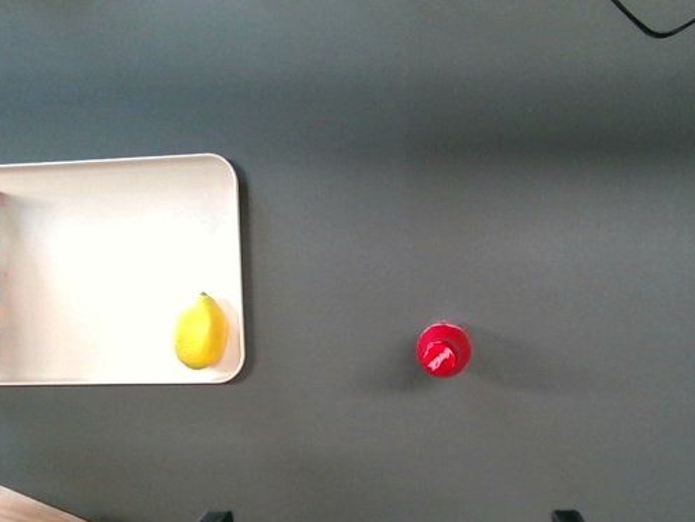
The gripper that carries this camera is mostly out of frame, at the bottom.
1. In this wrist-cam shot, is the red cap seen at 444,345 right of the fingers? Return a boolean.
true
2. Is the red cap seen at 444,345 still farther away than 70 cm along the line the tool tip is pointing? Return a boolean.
false
